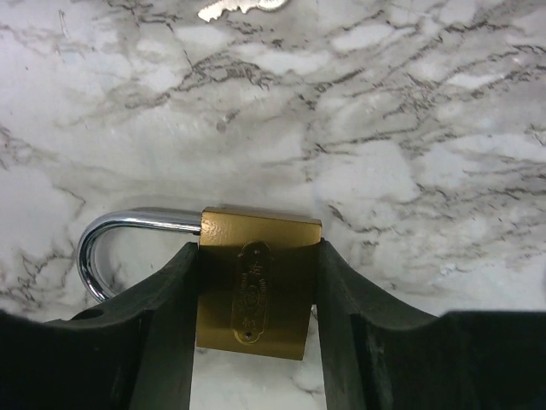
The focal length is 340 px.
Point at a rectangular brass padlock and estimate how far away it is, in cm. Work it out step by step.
Position in the image: (258, 256)
Edge pixels: (245, 352), (263, 212)
Size in the image = sqrt((263 - 245)^2 + (352 - 212)^2) = 141 px
Actual size: about 6.3 cm
Distance from the camera = focal length * actual size / size in the image = 340 * 6.3 / 141 = 15.2 cm
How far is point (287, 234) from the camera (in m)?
0.14
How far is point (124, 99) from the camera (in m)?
0.15
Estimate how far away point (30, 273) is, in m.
0.17
